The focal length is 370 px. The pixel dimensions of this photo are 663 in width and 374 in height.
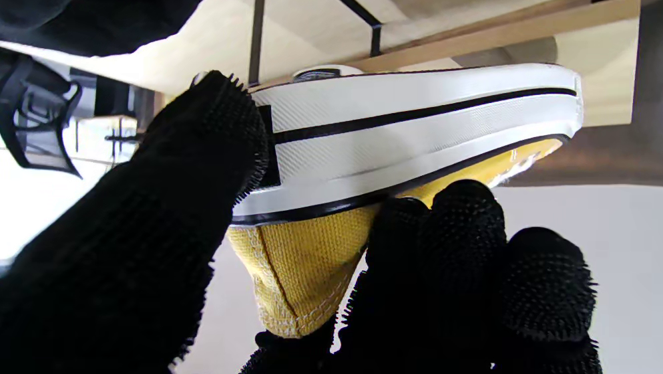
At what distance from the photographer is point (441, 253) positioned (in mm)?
97

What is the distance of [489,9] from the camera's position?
462 millimetres

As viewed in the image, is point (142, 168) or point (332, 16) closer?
point (142, 168)

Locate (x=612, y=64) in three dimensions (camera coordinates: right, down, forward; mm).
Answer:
(173, -75, 221)

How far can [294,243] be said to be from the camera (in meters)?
0.114

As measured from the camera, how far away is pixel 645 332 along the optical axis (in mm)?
312

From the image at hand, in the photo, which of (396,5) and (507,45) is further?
(396,5)

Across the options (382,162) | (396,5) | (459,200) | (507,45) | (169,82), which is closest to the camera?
(459,200)

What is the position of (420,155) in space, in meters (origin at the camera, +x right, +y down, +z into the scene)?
(0.031, -0.011, 0.128)

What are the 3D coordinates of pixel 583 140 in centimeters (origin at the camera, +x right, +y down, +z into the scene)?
(27.0, -5.0, 38.4)

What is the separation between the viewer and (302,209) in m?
0.113

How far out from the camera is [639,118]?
350 mm

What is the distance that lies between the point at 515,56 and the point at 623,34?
5.3 centimetres

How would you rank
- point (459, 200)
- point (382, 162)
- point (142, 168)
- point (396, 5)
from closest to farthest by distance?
point (142, 168), point (459, 200), point (382, 162), point (396, 5)

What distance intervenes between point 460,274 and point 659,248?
1.144 ft

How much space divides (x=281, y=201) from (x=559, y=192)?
15.04 inches

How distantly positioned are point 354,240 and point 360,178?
0.80 inches

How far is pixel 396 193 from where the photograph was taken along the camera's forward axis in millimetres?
125

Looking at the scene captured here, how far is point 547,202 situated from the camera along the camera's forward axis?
15.53 inches

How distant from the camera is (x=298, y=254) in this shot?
114mm

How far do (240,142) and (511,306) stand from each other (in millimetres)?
77
